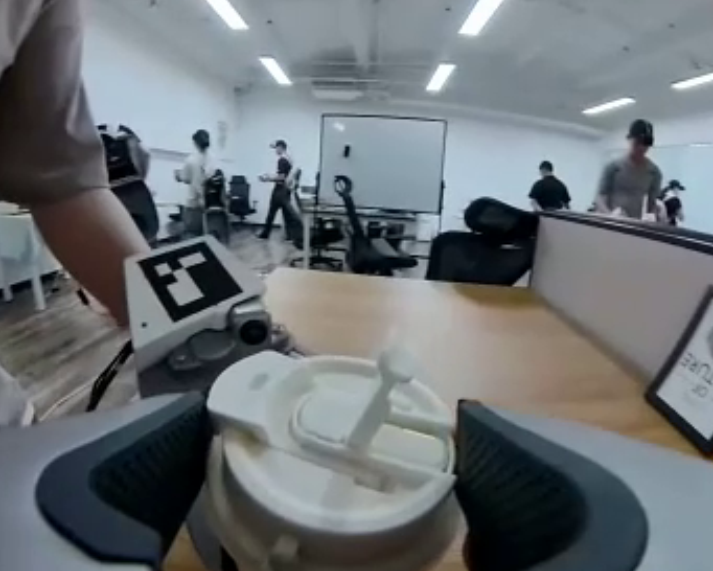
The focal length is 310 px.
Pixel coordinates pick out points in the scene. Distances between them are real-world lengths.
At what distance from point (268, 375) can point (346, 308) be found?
0.619 meters

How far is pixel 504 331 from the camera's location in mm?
651

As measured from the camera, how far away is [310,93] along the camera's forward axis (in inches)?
205.44

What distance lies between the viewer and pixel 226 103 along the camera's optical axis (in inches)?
204.51

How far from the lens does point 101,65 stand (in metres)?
2.430

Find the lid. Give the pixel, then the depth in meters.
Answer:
(329,429), 0.088 meters

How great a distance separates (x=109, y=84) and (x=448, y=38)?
469.7 centimetres

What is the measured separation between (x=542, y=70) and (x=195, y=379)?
20.798ft

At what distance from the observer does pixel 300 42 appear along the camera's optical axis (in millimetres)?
4179

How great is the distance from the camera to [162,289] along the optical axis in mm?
170

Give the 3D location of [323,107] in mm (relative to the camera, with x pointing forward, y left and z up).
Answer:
(5287, 594, 3300)

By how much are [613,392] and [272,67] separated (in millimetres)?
5437

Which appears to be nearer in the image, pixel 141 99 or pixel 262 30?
pixel 141 99

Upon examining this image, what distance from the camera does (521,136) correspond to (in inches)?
203.70

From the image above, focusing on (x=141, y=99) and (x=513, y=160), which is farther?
(x=513, y=160)

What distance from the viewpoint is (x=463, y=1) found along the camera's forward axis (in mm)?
2954

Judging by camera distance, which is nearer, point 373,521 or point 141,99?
point 373,521

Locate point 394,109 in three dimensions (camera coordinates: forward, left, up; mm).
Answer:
(5276, -733, 3218)
